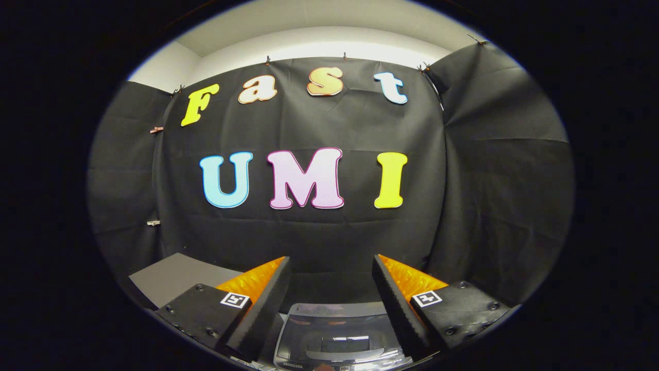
**Question:** Of the point at column 230, row 255 and the point at column 462, row 198, which is a longer way from the camera? Use a full sentence.
**Answer:** Given the point at column 230, row 255 and the point at column 462, row 198, the farther one from the lens is the point at column 230, row 255.

**Question:** Where along the depth axis is the point at column 328, row 268, counting from the camera? A rough figure will do. Use a full sentence.
**Answer:** From where the picture was taken, the point at column 328, row 268 is about 0.76 m away.

**Question:** From the camera, how far is the point at column 408, row 220? A rough figure will do. Use a full sentence.
**Answer:** Along the camera's viewing axis, the point at column 408, row 220 is 0.76 m out.

**Question:** How far is the point at column 413, row 178 from where the picture was taken? A rough figure will do. Use a full sentence.
**Answer:** In this image, the depth of the point at column 413, row 178 is roughly 0.76 m.

**Question:** Does the point at column 410, row 244 lie beyond 0.4 m of the camera? Yes or no?
**Answer:** yes

